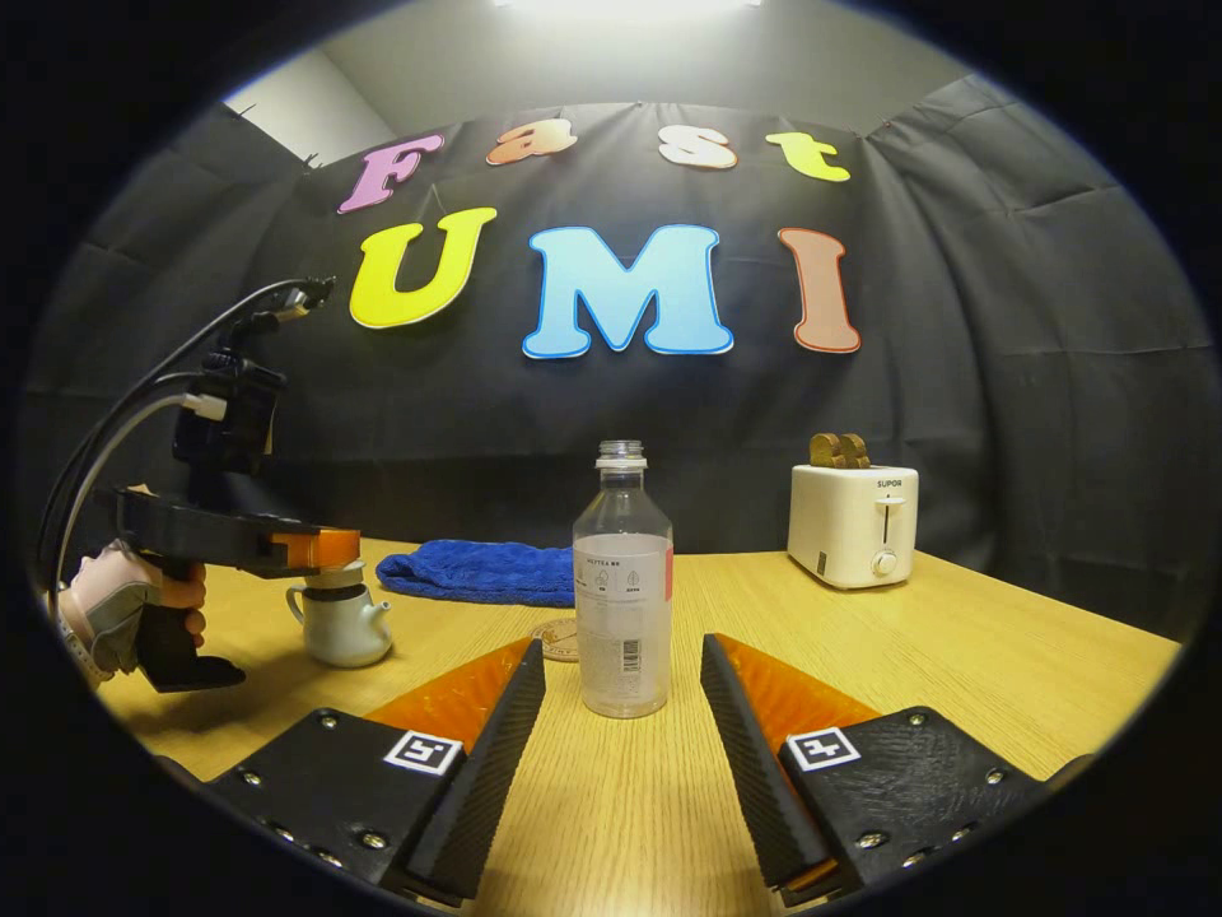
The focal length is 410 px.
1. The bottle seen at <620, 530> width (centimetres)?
5.2 centimetres
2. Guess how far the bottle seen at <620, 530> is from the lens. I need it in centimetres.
21.0 centimetres
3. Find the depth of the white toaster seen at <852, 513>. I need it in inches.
16.1 inches
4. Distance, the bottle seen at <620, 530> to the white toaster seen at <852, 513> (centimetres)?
32.9 centimetres
